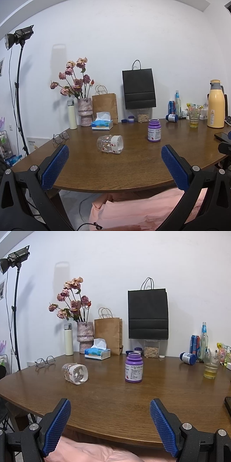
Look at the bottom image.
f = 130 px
**Question:** Tell me the distance from the viewpoint to the cup @ [75, 373]. Tell me briefly.
**Answer:** 433 millimeters.

**Question:** Could you tell me the width of the cup @ [75, 373]? Tell me briefly.
**Answer:** 90 millimeters or so.

